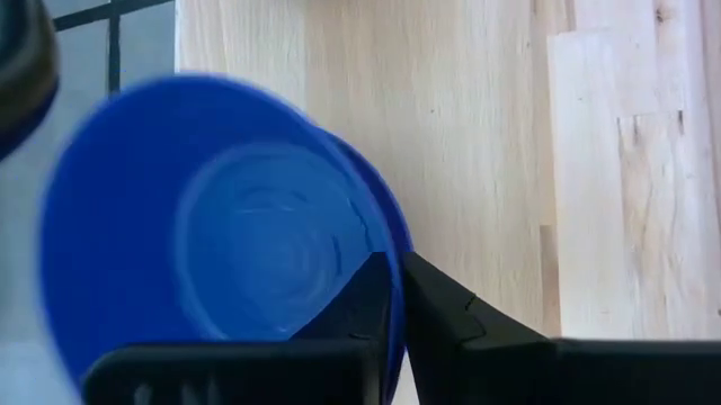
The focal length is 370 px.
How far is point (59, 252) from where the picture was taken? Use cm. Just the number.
12.3
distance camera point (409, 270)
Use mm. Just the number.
91
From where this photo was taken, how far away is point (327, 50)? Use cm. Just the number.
18.9
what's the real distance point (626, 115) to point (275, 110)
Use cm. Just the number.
27.2
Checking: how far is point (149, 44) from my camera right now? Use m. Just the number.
1.487
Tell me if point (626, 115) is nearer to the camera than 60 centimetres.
Yes
